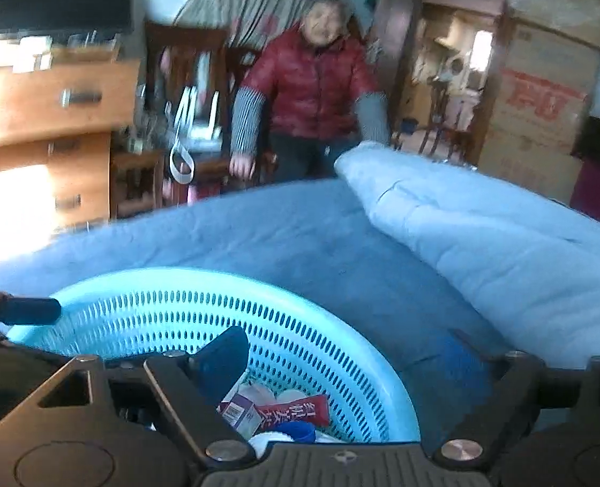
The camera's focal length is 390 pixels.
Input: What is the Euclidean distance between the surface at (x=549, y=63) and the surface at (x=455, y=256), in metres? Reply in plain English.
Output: Measured point to point, the surface at (x=549, y=63) and the surface at (x=455, y=256) are 1.267 metres apart.
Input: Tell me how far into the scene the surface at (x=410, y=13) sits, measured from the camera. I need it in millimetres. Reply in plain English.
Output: The surface at (x=410, y=13) appears at a camera distance of 2369 millimetres.
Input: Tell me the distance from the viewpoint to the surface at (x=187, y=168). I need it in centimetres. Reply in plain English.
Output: The distance from the camera to the surface at (x=187, y=168) is 144.9 centimetres.
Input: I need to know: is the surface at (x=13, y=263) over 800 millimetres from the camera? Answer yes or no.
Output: No.
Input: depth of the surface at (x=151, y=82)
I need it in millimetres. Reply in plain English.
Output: From the viewpoint of this photo, the surface at (x=151, y=82) is 1594 millimetres away.
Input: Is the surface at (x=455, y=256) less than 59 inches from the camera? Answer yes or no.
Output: Yes.
